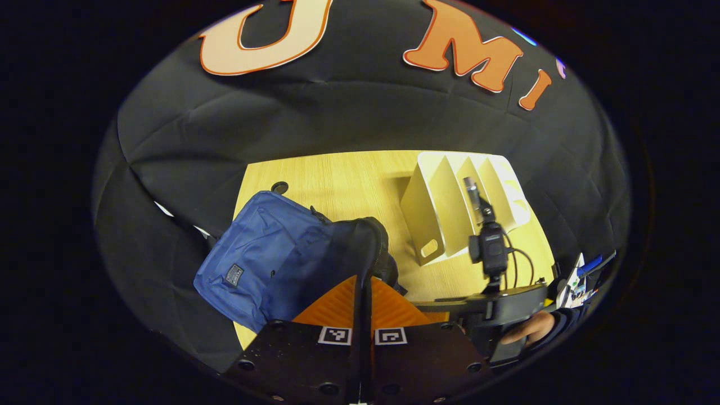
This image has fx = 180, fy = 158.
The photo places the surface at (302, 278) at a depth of 28 centimetres.
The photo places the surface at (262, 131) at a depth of 40 centimetres.
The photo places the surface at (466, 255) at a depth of 43 centimetres.
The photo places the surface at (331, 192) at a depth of 51 centimetres.
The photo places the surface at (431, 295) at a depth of 37 centimetres.
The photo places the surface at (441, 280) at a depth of 39 centimetres.
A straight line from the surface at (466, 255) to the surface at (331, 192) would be 44 centimetres long.
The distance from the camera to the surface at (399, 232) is 46 centimetres.
